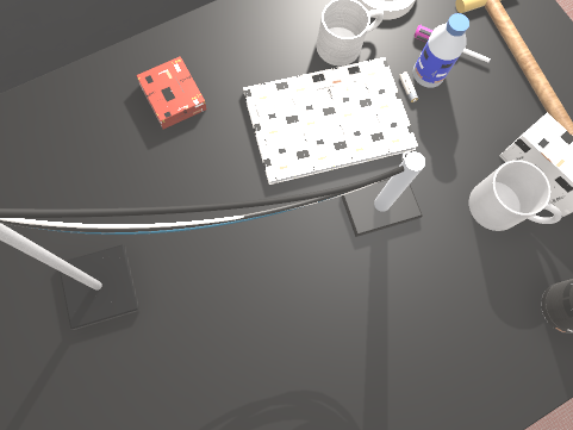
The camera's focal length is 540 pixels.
Quick check: how far is the hammer at (518, 48) from the book at (328, 119)? In cm, please. Roughly is fine.
~35cm

Distance from the spot at (498, 8) to the bottle at (441, 51)? In cm, please. Roughly is fine.
~21cm

Give the 3D distance separating the spot at (63, 122) and the spot at (469, 198). In cm, please. Roughly is fine.
~65cm

Tell me the distance from the camera to the hammer at (518, 48). In cm, please. Roughly is fine.
~91cm

Estimate how far from the lens the bottle at (441, 51) is. In cm, please. Roughly is fine.
~81cm

camera to the book at (328, 119) distance pls
In cm, please. Roughly is fine.
~86cm

Depth of the spot at (347, 41) from the viewer? In cm, please. Roughly is fine.
~84cm

